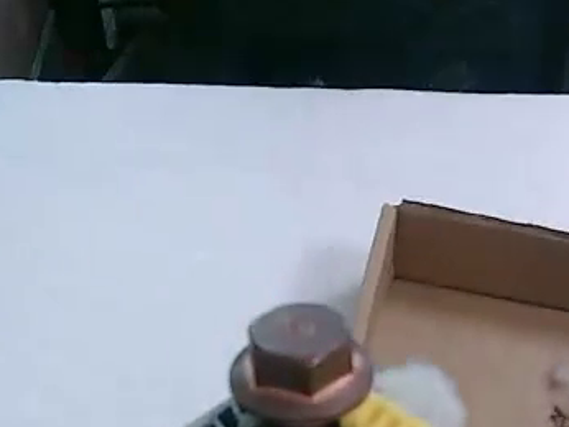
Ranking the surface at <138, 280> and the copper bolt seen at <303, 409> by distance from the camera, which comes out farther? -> The surface at <138, 280>.
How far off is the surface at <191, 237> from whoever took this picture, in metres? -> Looks like 0.379 metres.
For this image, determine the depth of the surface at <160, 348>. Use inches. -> 12.3 inches from the camera.
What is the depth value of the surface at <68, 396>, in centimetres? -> Depth: 28.9 centimetres.
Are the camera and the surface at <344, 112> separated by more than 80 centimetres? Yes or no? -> no
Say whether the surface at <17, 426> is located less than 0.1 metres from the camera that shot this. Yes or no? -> no
